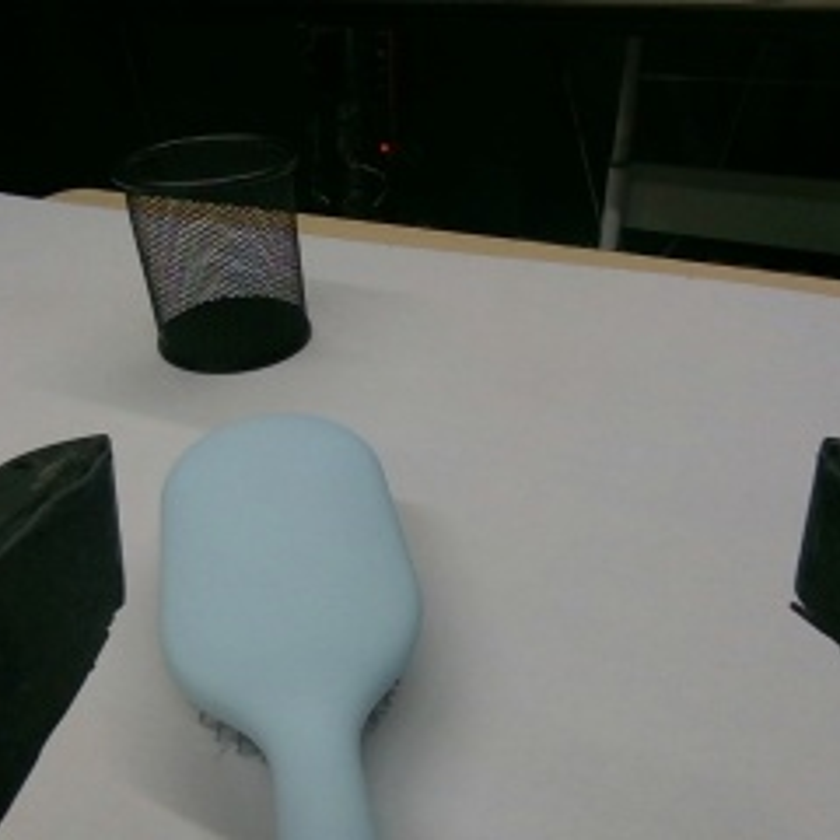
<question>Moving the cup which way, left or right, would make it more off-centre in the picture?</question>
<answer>left</answer>
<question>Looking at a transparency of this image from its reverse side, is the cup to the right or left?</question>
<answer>right</answer>
